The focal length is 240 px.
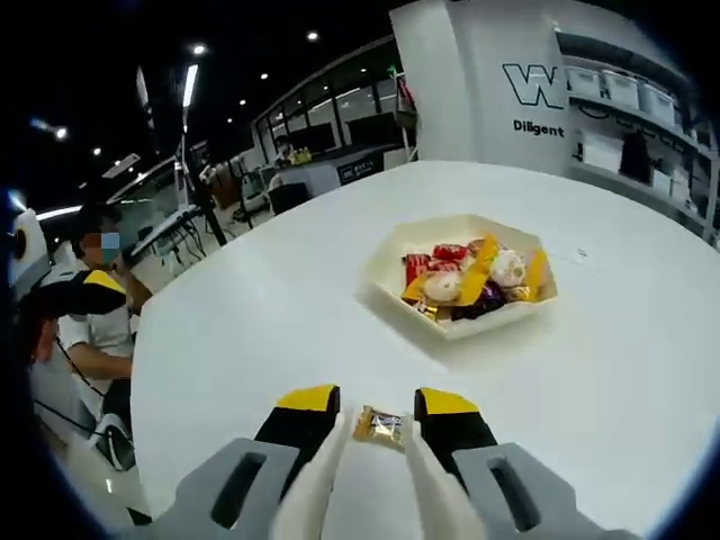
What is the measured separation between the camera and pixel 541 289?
18.8cm

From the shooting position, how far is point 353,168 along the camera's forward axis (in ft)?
6.875

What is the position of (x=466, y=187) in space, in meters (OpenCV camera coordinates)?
(0.239, -0.245, 0.550)

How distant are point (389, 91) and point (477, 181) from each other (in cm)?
333.0

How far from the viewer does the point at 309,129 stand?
237.7 centimetres

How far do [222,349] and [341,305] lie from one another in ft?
0.521

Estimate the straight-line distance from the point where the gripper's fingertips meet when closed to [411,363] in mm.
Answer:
64

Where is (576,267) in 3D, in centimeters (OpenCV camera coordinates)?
(27.1, -2.0, 23.3)

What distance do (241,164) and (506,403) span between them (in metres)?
4.888

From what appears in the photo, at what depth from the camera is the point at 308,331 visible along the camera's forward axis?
0.241 meters

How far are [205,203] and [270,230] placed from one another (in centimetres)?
43.0

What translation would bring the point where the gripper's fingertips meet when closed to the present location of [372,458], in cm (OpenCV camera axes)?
(-1.2, 6.3, 0.0)

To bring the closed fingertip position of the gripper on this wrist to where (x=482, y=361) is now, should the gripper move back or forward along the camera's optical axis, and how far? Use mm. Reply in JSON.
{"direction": "forward", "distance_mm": 46}

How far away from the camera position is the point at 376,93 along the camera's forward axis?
285.3 cm

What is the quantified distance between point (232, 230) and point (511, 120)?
4183mm

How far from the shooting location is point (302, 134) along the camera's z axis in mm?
2343

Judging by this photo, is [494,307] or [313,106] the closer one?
[494,307]

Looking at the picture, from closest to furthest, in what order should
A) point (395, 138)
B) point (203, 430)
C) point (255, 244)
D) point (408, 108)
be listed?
point (203, 430), point (255, 244), point (408, 108), point (395, 138)

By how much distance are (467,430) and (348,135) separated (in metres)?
4.527

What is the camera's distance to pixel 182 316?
1.016 ft

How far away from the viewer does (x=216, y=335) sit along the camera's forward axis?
25.7cm

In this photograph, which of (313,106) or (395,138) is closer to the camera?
(395,138)

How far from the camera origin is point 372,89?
2829mm

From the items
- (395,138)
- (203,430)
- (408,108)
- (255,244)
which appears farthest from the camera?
(395,138)

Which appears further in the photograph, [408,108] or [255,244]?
[408,108]

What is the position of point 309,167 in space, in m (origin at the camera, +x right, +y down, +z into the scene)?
(-0.653, -1.169, 2.159)

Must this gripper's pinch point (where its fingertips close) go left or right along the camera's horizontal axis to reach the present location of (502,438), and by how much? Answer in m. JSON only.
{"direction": "right", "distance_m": 0.075}
